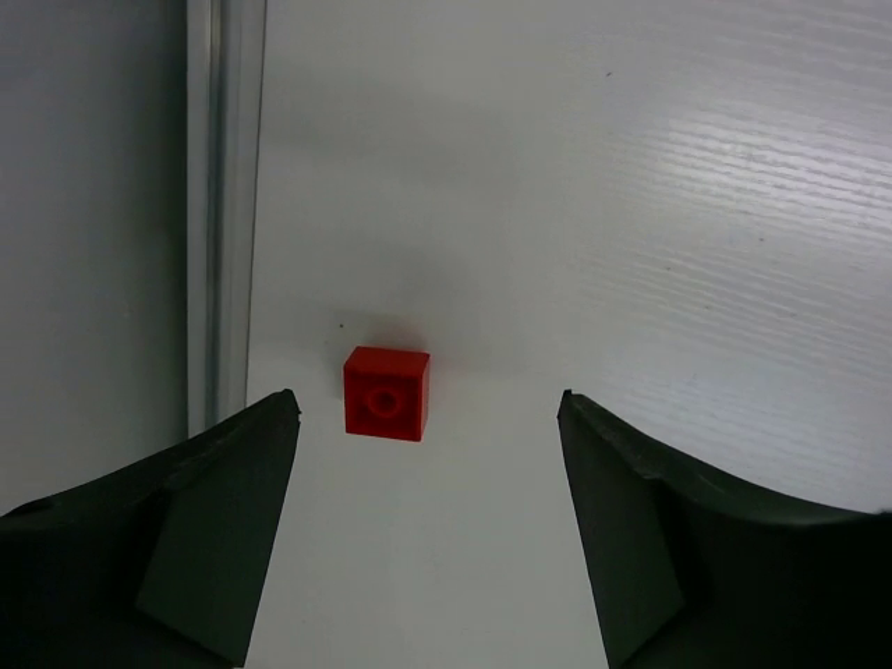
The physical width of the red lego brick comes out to 0.033 metres.
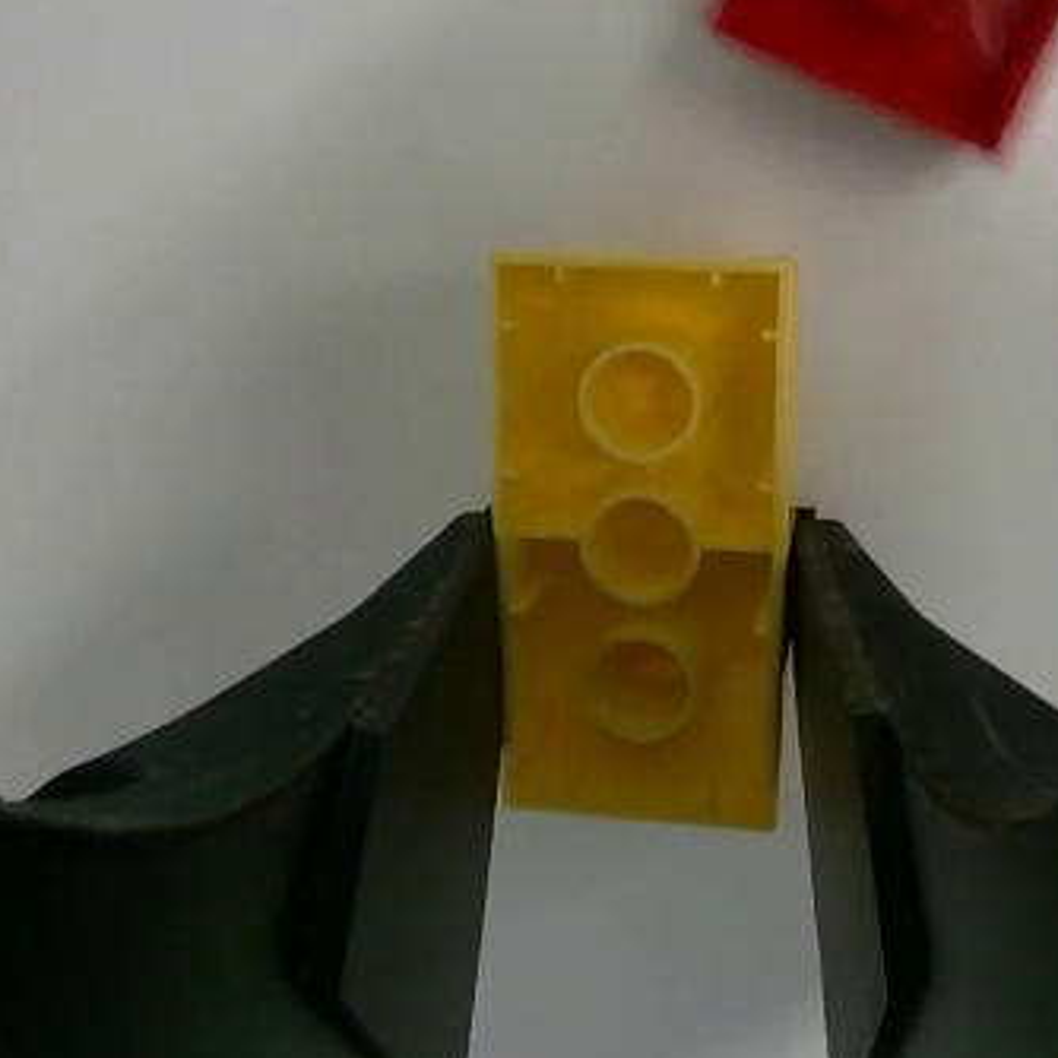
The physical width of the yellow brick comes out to 0.030 metres.
